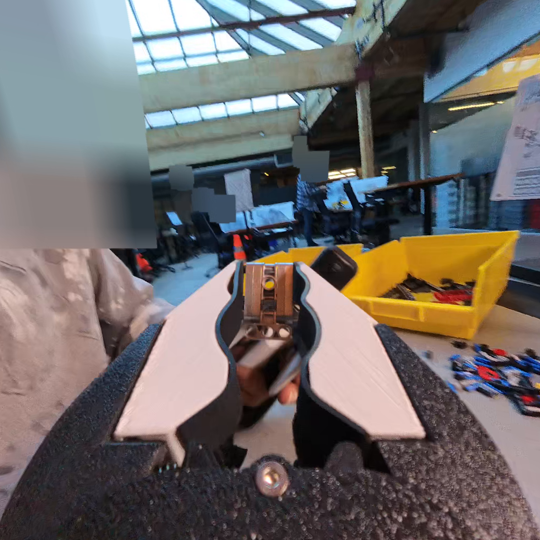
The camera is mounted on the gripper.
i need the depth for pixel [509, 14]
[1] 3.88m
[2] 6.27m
1
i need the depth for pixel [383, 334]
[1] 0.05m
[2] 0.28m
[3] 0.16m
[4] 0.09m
4
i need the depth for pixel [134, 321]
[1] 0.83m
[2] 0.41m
2
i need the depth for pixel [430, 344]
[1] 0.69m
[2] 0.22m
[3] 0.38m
3
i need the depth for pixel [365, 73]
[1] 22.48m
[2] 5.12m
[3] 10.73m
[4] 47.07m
2
